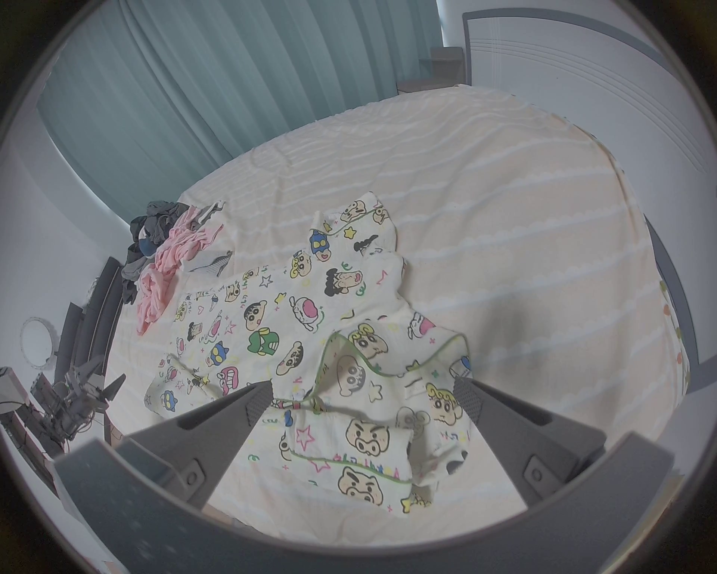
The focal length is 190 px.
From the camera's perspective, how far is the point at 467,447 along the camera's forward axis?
0.431 feet

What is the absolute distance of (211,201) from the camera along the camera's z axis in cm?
65.9

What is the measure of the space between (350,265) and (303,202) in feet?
0.80

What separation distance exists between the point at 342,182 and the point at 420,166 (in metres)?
0.18

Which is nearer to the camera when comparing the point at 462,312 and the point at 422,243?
the point at 462,312

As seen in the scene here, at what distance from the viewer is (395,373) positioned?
172mm

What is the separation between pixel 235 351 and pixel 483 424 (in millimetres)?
336

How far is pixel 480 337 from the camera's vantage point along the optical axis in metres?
0.20

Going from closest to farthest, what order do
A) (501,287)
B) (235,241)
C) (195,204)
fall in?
(501,287) → (235,241) → (195,204)

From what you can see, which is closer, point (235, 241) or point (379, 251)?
point (379, 251)

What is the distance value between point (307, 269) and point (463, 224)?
25.6cm

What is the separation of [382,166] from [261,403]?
0.49 m

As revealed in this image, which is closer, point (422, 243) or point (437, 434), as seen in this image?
point (437, 434)

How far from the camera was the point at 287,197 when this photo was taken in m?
0.46

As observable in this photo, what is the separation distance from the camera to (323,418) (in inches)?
7.43

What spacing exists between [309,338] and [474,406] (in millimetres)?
227

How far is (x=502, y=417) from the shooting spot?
0.168ft

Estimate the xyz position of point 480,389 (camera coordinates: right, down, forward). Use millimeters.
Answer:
(52, 43, 68)

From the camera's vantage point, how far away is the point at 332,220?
1.182ft

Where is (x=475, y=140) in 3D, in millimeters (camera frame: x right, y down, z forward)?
(239, -298, 296)

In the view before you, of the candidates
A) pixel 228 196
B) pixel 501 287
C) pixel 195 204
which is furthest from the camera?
pixel 195 204

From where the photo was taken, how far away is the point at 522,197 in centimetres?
22.3

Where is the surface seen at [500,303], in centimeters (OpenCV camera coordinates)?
(17.9, 2.0, 20.8)
